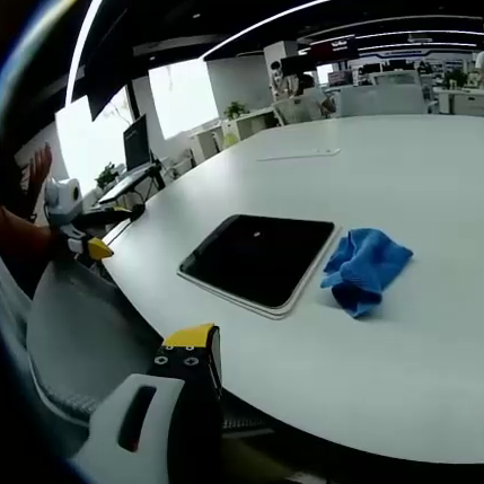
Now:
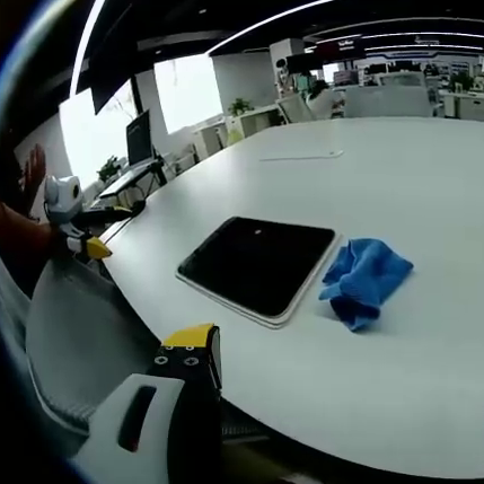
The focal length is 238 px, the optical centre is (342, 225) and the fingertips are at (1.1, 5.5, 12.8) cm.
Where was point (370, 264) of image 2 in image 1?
[370, 251]
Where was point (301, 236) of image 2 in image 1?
[301, 230]
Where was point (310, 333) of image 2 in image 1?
[312, 322]
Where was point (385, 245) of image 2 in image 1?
[384, 235]
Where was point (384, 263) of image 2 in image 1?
[383, 251]
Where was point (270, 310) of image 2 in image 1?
[272, 302]
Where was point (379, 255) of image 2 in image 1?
[379, 244]
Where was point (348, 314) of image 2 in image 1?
[349, 301]
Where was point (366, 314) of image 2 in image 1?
[368, 300]
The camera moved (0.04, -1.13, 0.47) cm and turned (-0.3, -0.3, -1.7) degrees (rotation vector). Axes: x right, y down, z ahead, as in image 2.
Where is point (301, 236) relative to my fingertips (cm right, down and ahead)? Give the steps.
Same point in image 1: (301, 230)
Lens distortion: small
Without the rotation = (301, 230) rotated by (0.3, 0.3, 1.7) degrees = (302, 228)
Parallax in y = 228 − 236 = -8 px, too small to triangulate
Depth ≈ 33.8 cm
Right of the camera = (x − centre x) × depth ÷ focal length = (301 − 342) × 33.8 ÷ 238 = -5.8 cm
Down from the camera = (y − centre y) × depth ÷ focal length = (236 − 225) × 33.8 ÷ 238 = 1.6 cm
Offset = (right, down, depth) − fingertips = (-5.8, 1.6, 33.8) − (1.1, 5.5, 12.8) = (-6.9, -3.9, 21.0) cm
Between the fingers? no
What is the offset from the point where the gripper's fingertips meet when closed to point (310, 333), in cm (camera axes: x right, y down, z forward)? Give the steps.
Same point in image 1: (312, 322)
Lens distortion: too large to triangulate
Depth ≈ 21.4 cm
Right of the camera ≈ -3.1 cm
Down from the camera ≈ 10.6 cm
Offset = (right, down, depth) − fingertips = (-3.1, 10.6, 21.4) − (1.1, 5.5, 12.8) = (-4.2, 5.1, 8.6) cm
Between the fingers? no
